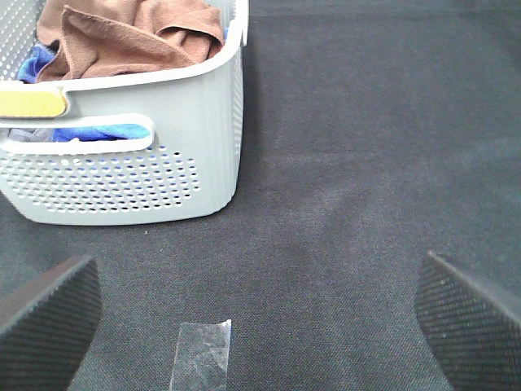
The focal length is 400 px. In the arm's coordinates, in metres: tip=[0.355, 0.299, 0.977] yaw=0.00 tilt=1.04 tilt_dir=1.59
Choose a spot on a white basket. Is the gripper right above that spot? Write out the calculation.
White basket: pixel (176, 174)
Where the gripper would land: below the image
Offset right in the image ≈ -0.075 m
Offset up in the image ≈ 0.174 m
Image right, in the arm's axes = (cos(yaw), sin(yaw)) = (cos(0.00), sin(0.00)) = (1.000, 0.000)
Image up, in the arm's axes = (-sin(yaw), cos(yaw)) = (0.000, 1.000)
Move = offset right × image right + offset up × image up = -0.075 × (1.000, 0.000) + 0.174 × (0.000, 1.000) = (-0.075, 0.174) m
New position = tip + move = (0.355, 0.299) + (-0.075, 0.174) = (0.280, 0.473) m
Length of the move = √((-0.075)² + 0.174²) = 0.189 m
Lined up (within 0.02 m)? 0.189 ≥ 0.02, so no
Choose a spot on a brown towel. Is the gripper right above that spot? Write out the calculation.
Brown towel: pixel (107, 37)
Where the gripper would land: below the image
Offset right in the image ≈ -0.164 m
Offset up in the image ≈ 0.341 m
Image right, in the arm's axes = (cos(yaw), sin(yaw)) = (cos(0.00), sin(0.00)) = (1.000, 0.000)
Image up, in the arm's axes = (-sin(yaw), cos(yaw)) = (0.000, 1.000)
Move = offset right × image right + offset up × image up = -0.164 × (1.000, 0.000) + 0.341 × (0.000, 1.000) = (-0.164, 0.341) m
New position = tip + move = (0.355, 0.299) + (-0.164, 0.341) = (0.191, 0.640) m
Length of the move = √((-0.164)² + 0.341²) = 0.378 m
Lined up (within 0.02 m)? 0.378 ≥ 0.02, so no
